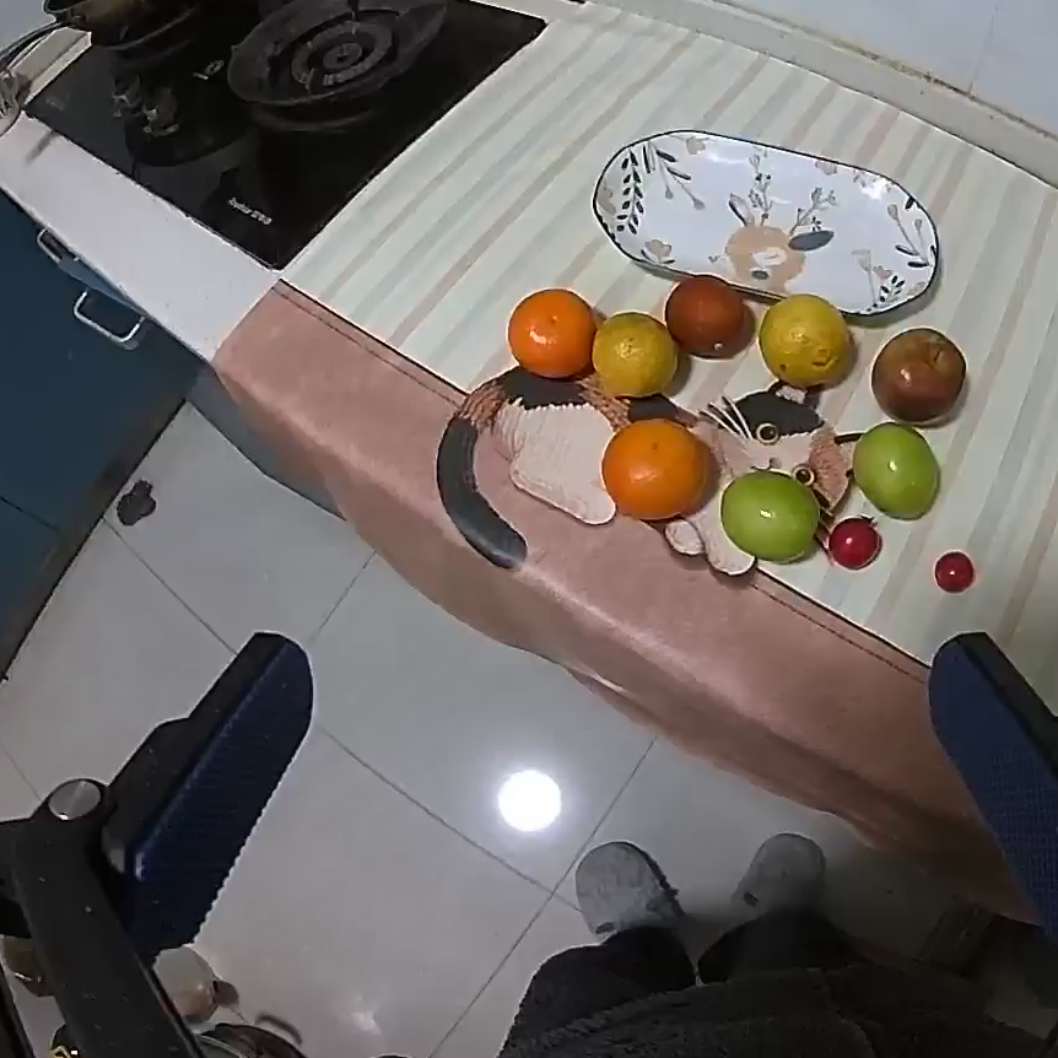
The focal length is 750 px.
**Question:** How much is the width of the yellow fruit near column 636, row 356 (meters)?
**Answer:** approx. 0.057 m

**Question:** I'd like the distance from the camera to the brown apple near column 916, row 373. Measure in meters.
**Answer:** approx. 0.471 m

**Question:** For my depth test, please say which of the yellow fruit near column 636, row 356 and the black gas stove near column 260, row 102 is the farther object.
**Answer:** the black gas stove

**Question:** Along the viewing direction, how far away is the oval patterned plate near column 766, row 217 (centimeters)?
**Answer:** approx. 59.1 cm

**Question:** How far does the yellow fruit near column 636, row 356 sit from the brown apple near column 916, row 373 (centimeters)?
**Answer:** approx. 18.6 cm

